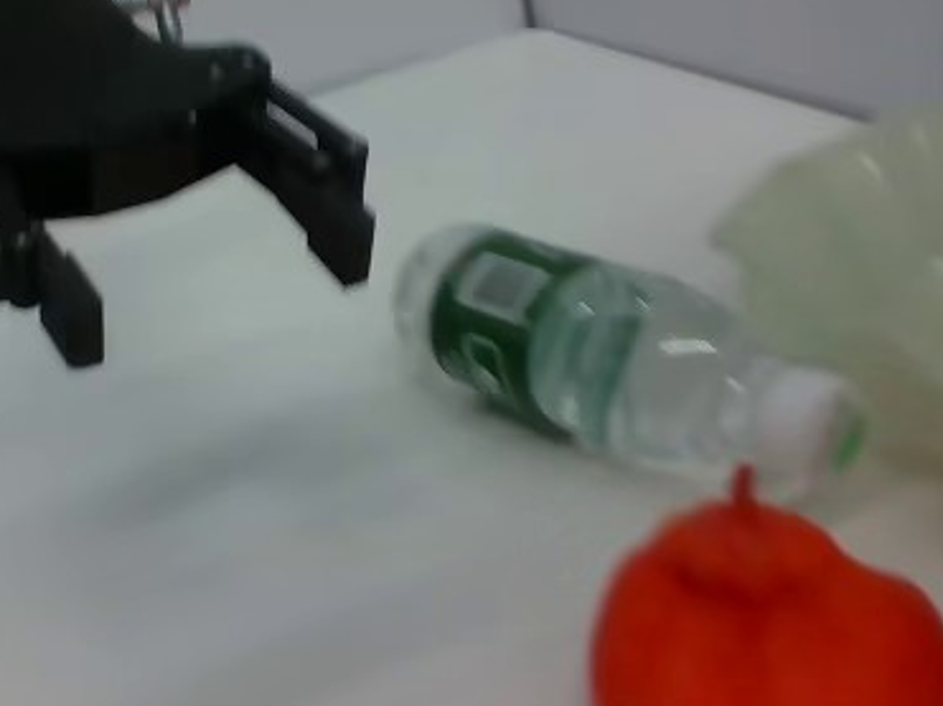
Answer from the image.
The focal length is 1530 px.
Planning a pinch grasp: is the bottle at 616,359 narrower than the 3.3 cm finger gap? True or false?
false
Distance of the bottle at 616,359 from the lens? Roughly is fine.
49 cm
